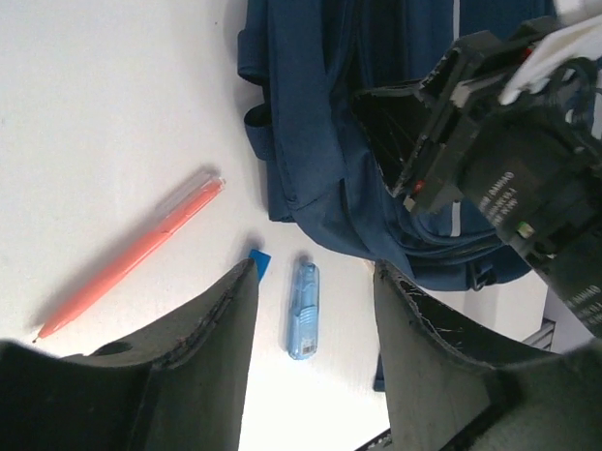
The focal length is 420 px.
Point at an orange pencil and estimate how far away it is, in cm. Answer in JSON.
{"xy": [201, 195], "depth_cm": 28.1}
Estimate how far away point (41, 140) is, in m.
0.219
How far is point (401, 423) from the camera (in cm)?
9.9
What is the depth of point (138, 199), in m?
0.257
